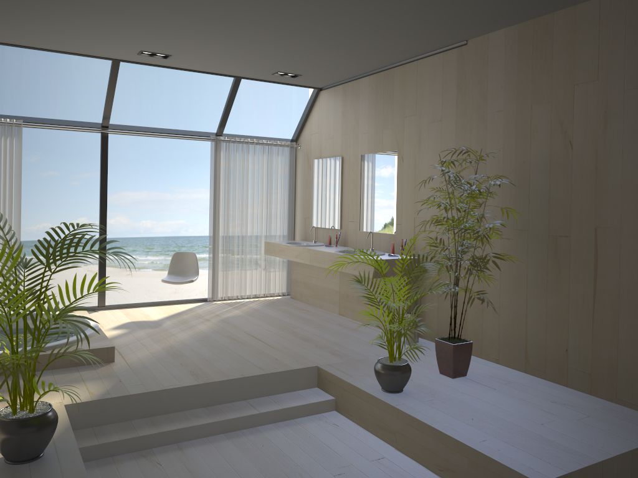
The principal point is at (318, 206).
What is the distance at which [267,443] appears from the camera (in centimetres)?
356

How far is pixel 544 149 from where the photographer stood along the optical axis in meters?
4.17

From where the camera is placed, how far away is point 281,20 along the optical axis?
444 cm

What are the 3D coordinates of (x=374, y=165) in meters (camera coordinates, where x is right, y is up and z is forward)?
(0.61, 0.45, 6.04)

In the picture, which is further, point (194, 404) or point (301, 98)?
point (301, 98)

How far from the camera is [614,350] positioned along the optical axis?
369 cm

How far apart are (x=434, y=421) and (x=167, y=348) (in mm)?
2506

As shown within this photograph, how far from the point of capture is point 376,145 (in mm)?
6015

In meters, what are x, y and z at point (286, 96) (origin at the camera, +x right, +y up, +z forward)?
(-1.04, 3.48, 17.55)

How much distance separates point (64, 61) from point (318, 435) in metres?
14.9

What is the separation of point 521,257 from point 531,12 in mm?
1874

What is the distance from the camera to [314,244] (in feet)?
22.2

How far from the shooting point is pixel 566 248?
400 cm

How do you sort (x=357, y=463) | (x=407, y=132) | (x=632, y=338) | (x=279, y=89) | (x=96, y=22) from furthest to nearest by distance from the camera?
(x=279, y=89)
(x=407, y=132)
(x=96, y=22)
(x=632, y=338)
(x=357, y=463)

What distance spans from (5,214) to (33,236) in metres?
10.5

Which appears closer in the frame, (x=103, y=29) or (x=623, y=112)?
(x=623, y=112)

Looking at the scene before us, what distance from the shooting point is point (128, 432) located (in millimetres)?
3456

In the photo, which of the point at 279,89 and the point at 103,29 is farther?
the point at 279,89

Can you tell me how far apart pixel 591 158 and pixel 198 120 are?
1442cm

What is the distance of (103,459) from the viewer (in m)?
3.30

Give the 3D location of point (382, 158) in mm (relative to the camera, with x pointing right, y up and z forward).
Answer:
(685, 510, 5916)

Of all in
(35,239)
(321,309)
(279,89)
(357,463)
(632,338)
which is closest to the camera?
(357,463)

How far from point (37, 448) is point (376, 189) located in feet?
13.5
